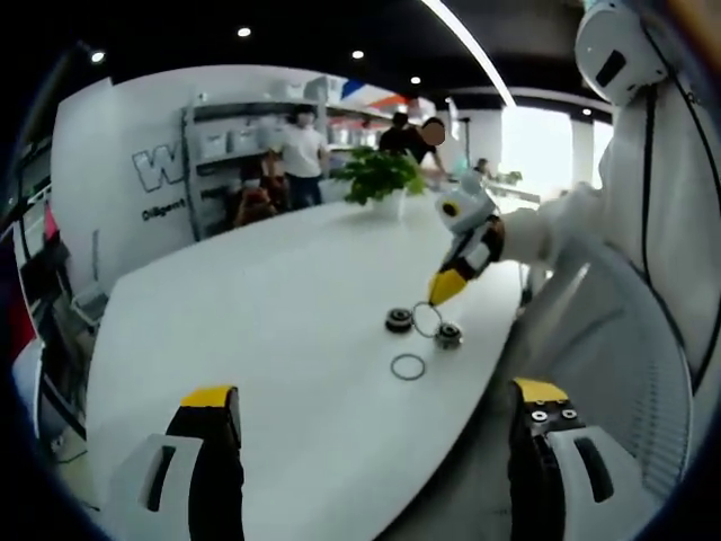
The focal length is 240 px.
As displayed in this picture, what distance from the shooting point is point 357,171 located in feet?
2.86

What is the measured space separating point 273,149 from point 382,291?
2021mm

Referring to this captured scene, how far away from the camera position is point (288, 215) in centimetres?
119.6

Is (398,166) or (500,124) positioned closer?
(398,166)

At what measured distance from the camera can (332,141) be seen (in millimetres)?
2394

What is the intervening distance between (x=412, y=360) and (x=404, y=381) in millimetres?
38

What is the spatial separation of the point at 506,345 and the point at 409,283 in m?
0.23

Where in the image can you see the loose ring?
(407, 366)

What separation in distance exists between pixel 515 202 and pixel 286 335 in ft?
5.74

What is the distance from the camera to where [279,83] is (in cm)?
169.5

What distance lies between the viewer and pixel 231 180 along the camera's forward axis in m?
2.13

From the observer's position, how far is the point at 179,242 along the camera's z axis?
192.7 centimetres

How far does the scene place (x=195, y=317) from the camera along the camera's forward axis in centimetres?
39.5

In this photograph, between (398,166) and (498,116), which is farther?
(498,116)

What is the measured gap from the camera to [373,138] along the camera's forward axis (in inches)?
117.70

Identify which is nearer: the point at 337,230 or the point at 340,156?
the point at 337,230

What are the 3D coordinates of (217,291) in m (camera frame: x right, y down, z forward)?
(-0.359, 0.035, 0.490)

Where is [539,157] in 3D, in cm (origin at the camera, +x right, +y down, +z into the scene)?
(340.1, -238.3, 343.0)
